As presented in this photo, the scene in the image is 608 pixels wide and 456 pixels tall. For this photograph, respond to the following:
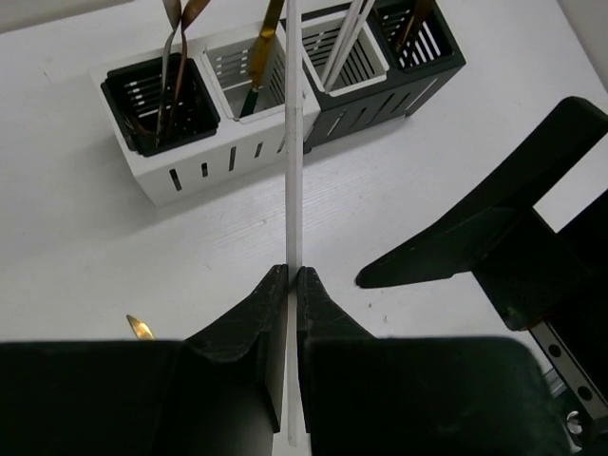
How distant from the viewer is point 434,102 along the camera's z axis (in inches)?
21.92

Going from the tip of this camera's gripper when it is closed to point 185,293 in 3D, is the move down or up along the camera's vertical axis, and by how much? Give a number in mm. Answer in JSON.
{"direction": "down", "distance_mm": 54}

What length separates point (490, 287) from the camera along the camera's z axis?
8.17 inches

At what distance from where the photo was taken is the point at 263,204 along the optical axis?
0.47 metres

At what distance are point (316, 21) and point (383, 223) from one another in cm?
25.8

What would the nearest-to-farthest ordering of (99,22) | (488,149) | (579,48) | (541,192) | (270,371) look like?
(270,371) < (541,192) < (99,22) < (488,149) < (579,48)

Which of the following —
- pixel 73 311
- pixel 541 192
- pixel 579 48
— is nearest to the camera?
pixel 541 192

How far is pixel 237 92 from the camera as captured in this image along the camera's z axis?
434mm

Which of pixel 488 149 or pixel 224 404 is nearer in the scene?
pixel 224 404

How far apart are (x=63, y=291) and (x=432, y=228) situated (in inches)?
16.06

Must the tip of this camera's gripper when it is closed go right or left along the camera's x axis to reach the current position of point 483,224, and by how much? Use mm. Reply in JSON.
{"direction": "right", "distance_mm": 90}

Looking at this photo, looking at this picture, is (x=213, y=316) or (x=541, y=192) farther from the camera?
(x=213, y=316)

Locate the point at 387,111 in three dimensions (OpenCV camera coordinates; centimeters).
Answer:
(10.1, -15.3, 46.5)

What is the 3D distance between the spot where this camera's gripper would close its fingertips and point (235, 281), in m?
0.31

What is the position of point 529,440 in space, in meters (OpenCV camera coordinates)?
(0.017, 0.016, 0.028)

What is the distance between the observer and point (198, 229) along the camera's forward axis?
1.476ft

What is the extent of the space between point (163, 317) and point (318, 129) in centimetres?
27.8

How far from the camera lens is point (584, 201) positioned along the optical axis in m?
0.59

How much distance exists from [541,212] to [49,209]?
0.67 metres

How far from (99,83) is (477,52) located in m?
0.55

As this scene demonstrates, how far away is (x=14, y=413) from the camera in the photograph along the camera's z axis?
0.03 meters

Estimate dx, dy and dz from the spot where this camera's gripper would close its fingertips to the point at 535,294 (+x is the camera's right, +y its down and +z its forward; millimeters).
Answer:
(121, 14, 36)

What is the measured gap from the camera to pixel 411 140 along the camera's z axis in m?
0.54

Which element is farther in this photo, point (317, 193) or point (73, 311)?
point (317, 193)

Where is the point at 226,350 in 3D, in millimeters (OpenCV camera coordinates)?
(-15, 22, 69)

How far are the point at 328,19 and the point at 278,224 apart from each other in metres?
0.24

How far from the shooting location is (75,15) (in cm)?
45.8
